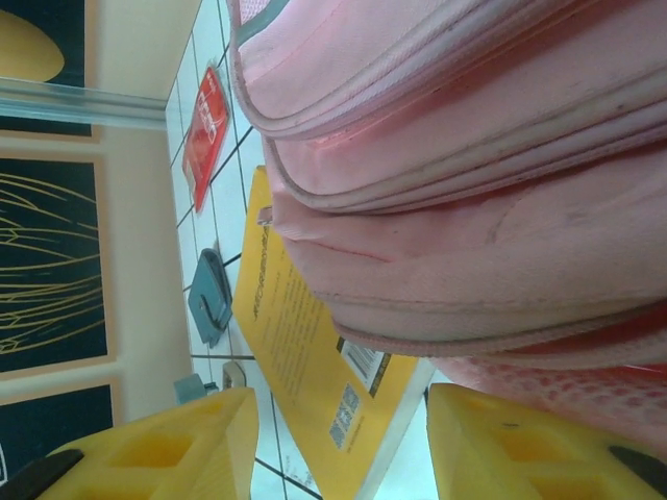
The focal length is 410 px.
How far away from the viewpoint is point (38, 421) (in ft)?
1.805

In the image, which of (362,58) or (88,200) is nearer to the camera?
(362,58)

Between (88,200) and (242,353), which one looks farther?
(88,200)

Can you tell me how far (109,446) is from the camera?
6.5 centimetres

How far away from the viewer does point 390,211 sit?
117 millimetres

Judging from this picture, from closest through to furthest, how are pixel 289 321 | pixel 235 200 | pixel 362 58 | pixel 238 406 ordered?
pixel 238 406, pixel 362 58, pixel 289 321, pixel 235 200

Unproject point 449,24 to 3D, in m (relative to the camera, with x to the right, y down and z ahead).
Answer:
(0.025, -0.048, 0.086)

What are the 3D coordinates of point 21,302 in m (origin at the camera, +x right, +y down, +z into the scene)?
(-0.438, 0.068, 0.572)

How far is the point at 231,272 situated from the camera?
43.2 centimetres

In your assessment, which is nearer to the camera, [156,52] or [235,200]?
[235,200]

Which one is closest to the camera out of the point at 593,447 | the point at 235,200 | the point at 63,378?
the point at 593,447

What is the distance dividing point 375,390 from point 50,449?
563mm

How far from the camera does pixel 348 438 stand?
232 millimetres

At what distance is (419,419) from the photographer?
0.201 m

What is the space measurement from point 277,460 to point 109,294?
41.5 centimetres

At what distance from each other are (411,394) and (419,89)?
0.466ft

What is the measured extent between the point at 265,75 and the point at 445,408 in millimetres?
139

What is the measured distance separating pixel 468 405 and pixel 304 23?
12.8 centimetres

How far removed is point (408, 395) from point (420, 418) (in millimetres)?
18

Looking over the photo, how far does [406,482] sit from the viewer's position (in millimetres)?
212

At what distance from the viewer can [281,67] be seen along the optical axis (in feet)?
0.496

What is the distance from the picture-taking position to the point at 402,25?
97 millimetres

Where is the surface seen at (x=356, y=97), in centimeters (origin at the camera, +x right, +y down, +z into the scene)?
(0.6, -4.3, 11.2)
